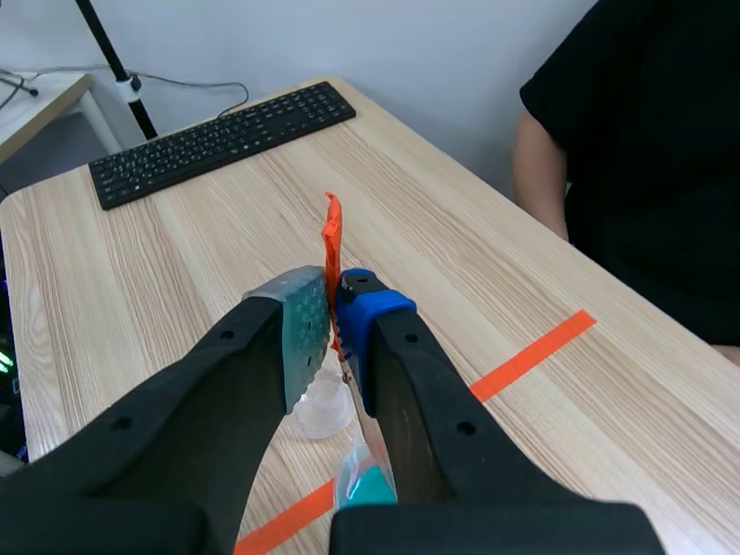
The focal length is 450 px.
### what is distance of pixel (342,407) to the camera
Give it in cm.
Close to 43.2 cm.

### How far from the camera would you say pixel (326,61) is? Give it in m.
That's 0.846 m.

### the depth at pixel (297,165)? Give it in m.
Its depth is about 0.688 m.

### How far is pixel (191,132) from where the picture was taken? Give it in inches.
29.0 in.

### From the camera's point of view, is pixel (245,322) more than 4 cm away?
Yes.

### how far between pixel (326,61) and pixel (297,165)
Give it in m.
Straight line: 0.284 m.

